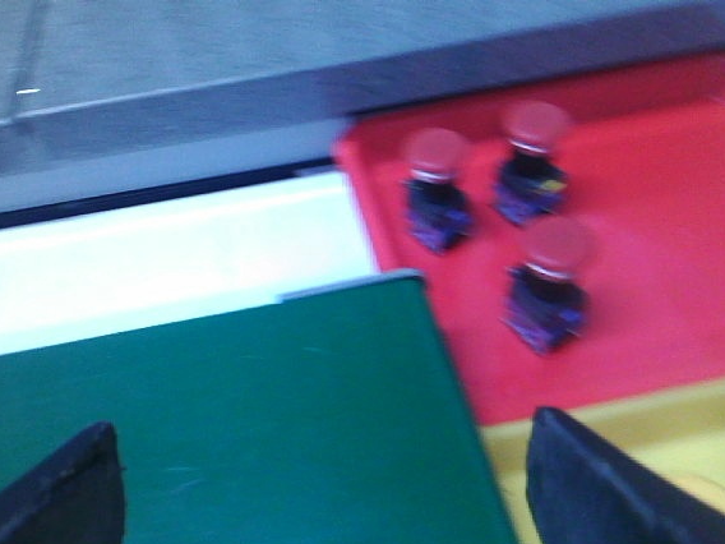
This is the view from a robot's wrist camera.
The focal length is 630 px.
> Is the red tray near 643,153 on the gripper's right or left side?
Right.
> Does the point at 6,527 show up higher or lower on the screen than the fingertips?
Lower.
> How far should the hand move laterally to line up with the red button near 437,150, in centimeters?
6.6 centimeters right.
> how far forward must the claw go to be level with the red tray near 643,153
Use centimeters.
Approximately 37.3 centimeters.
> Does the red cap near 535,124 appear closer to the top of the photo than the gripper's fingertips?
Yes.
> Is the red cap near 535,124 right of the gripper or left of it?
Right.
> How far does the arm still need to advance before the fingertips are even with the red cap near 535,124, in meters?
Approximately 0.295 meters.
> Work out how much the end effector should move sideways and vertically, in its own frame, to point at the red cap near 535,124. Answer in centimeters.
12.6 centimeters right, 3.2 centimeters up.
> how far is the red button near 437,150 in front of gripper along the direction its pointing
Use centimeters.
Approximately 28.3 centimeters.
